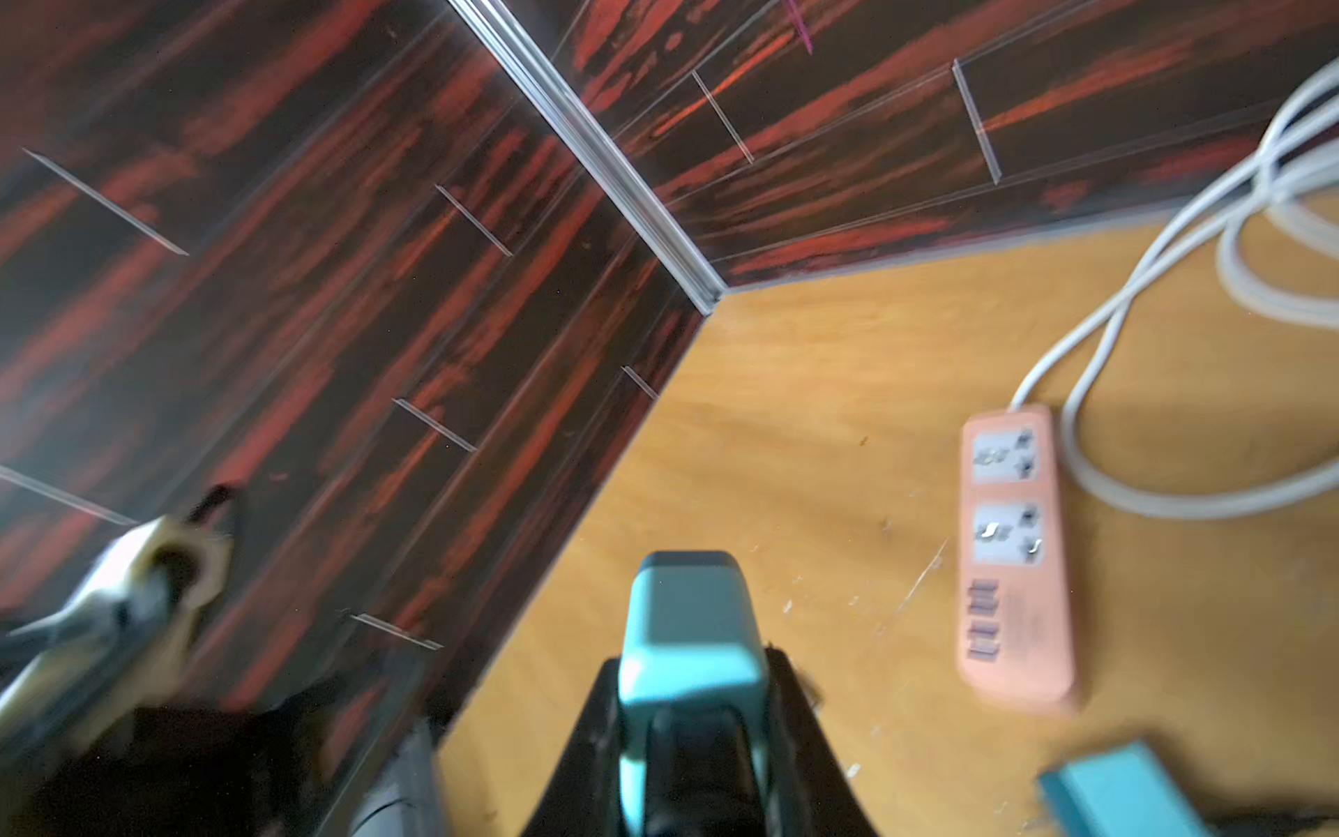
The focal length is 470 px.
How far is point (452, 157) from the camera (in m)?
0.588
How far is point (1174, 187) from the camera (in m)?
0.339
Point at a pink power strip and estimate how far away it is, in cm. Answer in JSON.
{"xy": [1015, 637], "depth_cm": 23.7}
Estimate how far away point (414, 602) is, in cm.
61.1
